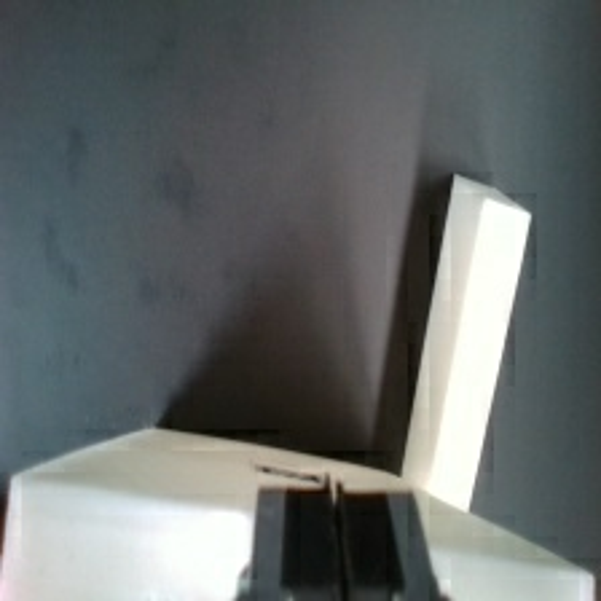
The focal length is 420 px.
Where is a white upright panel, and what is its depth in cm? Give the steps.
Location: (470, 336)
Edges: (425, 335), (502, 350)
Size in the image = sqrt((502 - 425)^2 + (350 - 335)^2) = 78 px
Real size: about 3.5 cm
Depth = focal length * real size / size in the image = 420 * 3.5 / 78 = 18.8 cm
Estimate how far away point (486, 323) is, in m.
0.180
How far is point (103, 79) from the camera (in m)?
0.179
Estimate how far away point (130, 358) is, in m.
0.203
